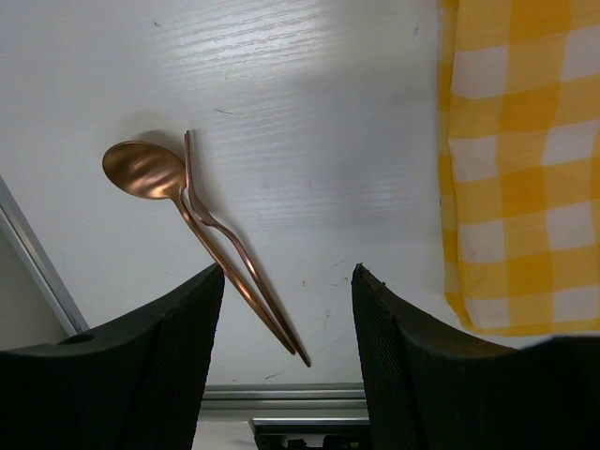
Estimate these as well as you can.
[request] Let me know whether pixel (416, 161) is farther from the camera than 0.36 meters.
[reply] No
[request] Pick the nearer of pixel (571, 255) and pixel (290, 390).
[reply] Pixel (571, 255)
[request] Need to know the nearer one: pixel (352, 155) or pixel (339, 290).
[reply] Pixel (352, 155)
